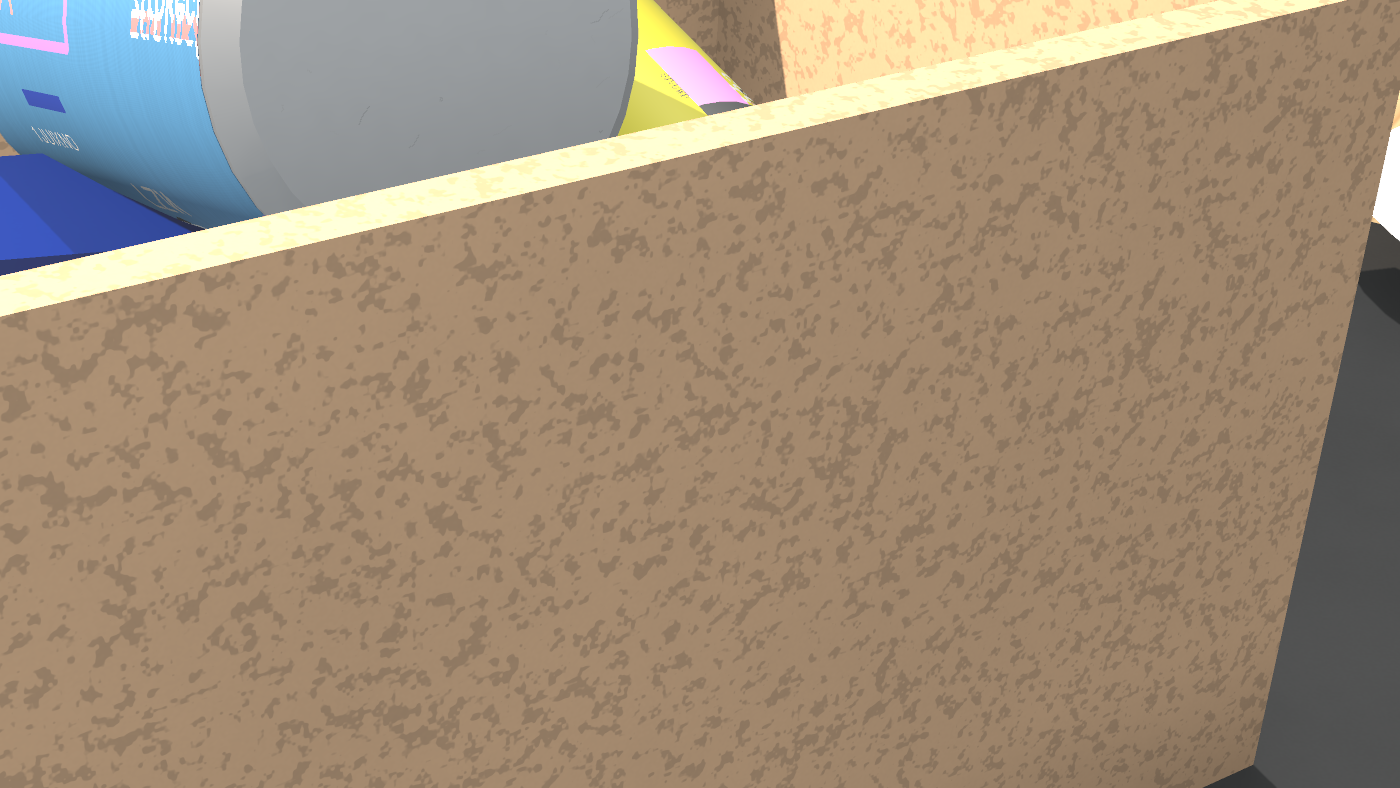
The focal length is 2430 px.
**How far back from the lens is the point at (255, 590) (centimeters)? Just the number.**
32.8

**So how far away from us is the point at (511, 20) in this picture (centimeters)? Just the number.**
36.3

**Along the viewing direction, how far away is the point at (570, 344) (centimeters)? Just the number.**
34.1

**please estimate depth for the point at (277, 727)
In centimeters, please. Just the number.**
34.2

